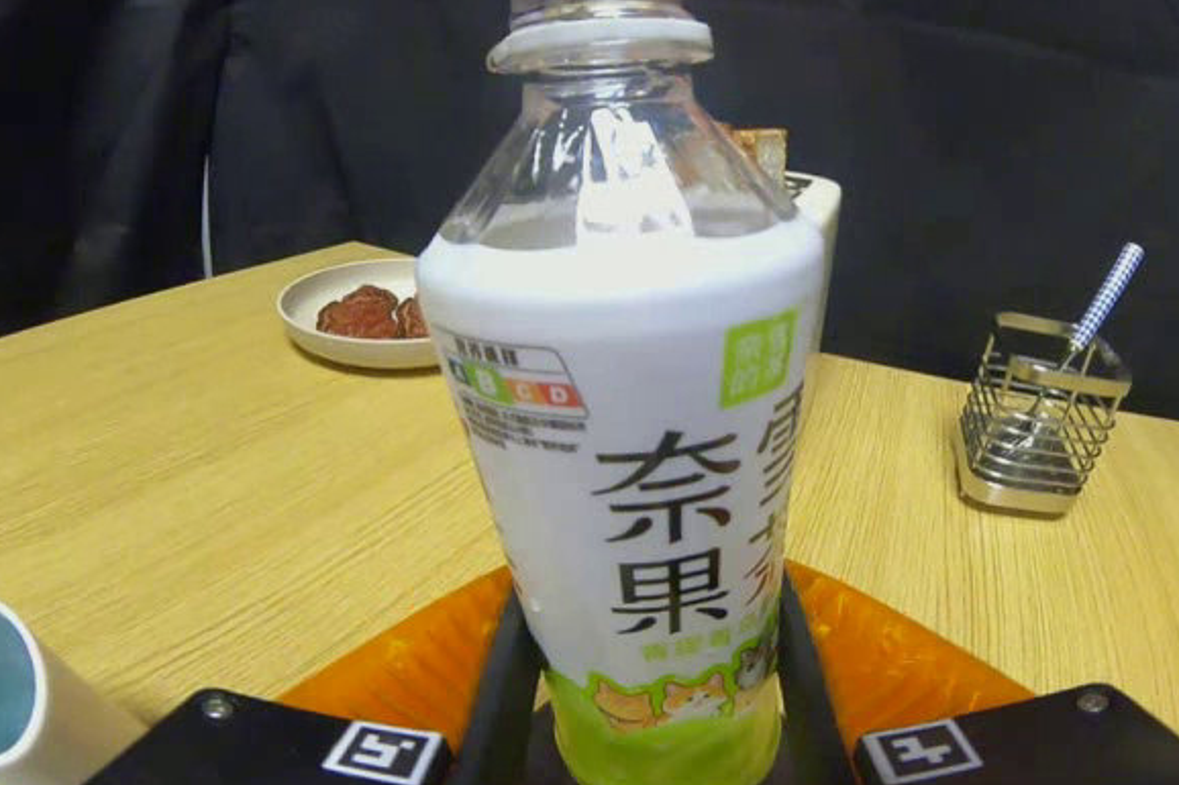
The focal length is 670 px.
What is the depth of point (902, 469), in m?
0.339
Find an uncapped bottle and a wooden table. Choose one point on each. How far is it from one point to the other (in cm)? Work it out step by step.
Uncapped bottle: at (643, 437), depth ≈ 7.7 cm
Wooden table: at (192, 455), depth ≈ 30.2 cm
Difference in the image plane ≈ 27.6 cm
Depth difference = 30.2 − 7.7 = 22.5 cm
Distance = √(difference in the image plane² + depth difference²) = √(27.6² + 22.5²) = 35.6 cm
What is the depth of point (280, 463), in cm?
31.2
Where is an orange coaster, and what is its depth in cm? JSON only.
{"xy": [920, 667], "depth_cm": 9.0}
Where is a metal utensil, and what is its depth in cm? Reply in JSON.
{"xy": [1106, 296], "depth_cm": 33.7}
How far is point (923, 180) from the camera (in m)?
0.464
